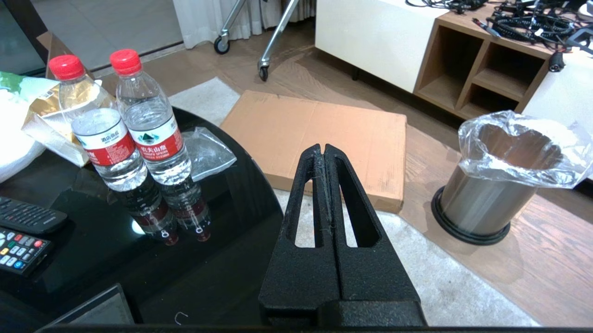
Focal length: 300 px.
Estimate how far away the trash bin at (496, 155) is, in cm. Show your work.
Actual size ≈ 25.2 cm
Opposite edges: (470, 119), (529, 199)
Size in the image = sqrt((529 - 470)^2 + (199 - 119)^2) = 99 px
Distance from the camera = focal length * actual size / size in the image = 300 * 25.2 / 99 = 76.4 cm
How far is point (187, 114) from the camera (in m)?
0.618
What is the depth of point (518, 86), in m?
0.987
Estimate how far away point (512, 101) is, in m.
1.151
